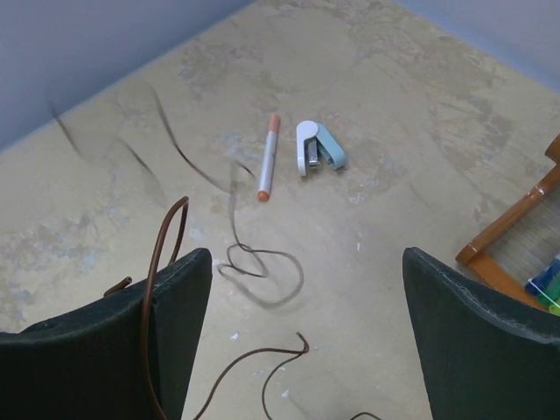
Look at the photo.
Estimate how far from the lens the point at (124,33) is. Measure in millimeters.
approx. 581 mm

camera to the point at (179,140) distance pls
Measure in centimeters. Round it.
approx. 50 cm

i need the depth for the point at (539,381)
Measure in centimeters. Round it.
approx. 6 cm

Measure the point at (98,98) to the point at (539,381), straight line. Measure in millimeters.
approx. 623 mm

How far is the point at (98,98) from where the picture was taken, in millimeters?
approx. 568 mm

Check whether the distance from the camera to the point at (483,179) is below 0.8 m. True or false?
true

